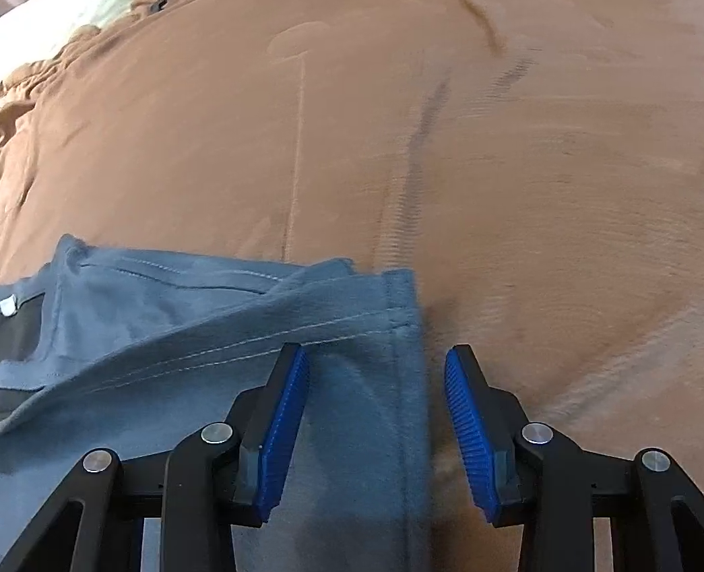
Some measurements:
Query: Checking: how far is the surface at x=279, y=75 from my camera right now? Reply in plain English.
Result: The distance from the camera to the surface at x=279, y=75 is 24.5 cm.
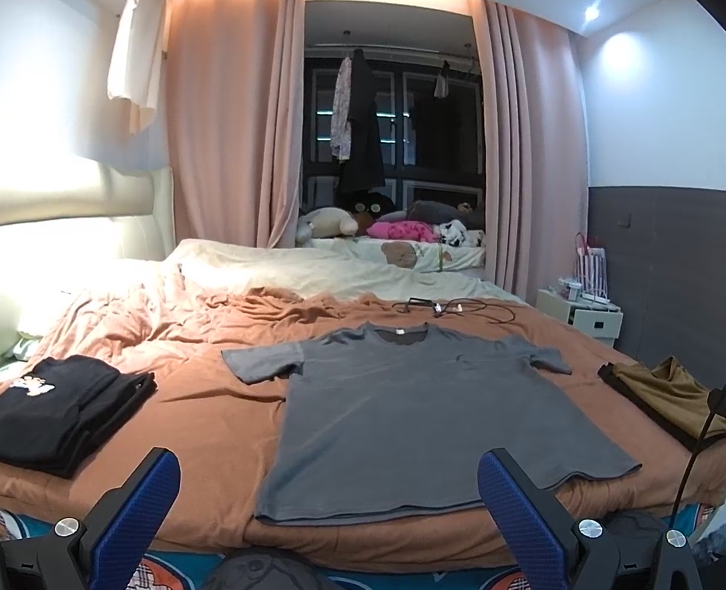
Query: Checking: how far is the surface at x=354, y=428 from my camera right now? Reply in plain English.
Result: The distance from the camera to the surface at x=354, y=428 is 49.4 cm.
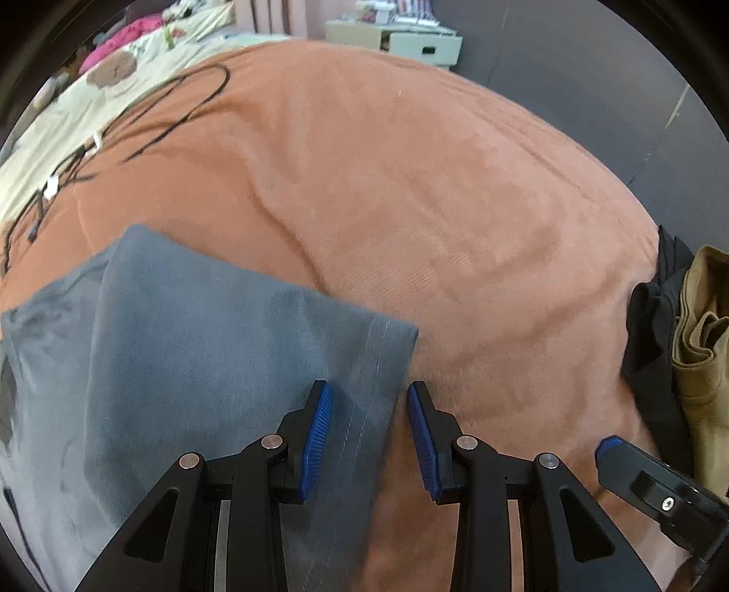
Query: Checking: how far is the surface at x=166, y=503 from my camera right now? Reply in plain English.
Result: The distance from the camera to the surface at x=166, y=503 is 4.6 cm.
